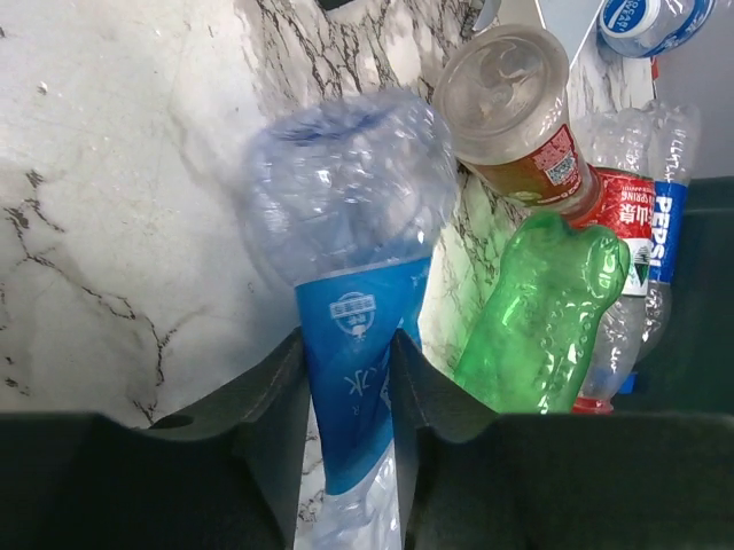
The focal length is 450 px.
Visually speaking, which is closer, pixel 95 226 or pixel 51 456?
pixel 51 456

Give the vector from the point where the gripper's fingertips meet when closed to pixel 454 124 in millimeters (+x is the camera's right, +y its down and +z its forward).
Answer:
(41, -82, 32)

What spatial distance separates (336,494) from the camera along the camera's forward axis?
5.57 inches

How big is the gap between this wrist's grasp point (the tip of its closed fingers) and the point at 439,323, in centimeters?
9.6

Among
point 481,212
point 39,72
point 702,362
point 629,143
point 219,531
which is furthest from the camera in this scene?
point 702,362

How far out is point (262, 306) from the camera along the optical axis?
6.12 inches

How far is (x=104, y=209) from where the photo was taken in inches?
4.61

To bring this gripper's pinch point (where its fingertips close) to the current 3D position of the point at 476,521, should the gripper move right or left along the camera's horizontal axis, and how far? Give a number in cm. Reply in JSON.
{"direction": "right", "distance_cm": 1.9}

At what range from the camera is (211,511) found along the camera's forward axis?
0.06m

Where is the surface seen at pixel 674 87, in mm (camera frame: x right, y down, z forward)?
(333, -212, 487)

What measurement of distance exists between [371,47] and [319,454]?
0.17 meters

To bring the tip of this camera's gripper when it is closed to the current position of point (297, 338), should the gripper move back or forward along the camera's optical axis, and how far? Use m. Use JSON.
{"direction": "back", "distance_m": 0.018}

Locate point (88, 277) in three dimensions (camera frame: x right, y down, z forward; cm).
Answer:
(-7.4, -0.1, 11.7)

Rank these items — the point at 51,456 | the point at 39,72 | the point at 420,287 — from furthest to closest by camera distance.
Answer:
the point at 420,287 → the point at 39,72 → the point at 51,456

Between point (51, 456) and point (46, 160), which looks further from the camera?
point (46, 160)

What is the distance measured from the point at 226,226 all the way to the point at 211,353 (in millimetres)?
41

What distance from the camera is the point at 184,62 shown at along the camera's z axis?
0.416ft

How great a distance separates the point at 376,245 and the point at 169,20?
3.36 inches

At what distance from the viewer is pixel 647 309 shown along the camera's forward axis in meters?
0.35

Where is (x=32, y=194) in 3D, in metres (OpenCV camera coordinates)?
(-0.081, -0.021, 0.106)

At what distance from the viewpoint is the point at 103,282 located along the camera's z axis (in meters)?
0.12

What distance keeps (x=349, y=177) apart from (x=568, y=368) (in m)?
0.15

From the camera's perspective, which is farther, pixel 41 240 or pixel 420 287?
pixel 420 287

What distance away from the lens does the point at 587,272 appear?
0.688 feet

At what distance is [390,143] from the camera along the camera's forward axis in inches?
5.67

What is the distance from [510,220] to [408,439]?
21.2 cm

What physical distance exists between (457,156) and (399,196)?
0.06m
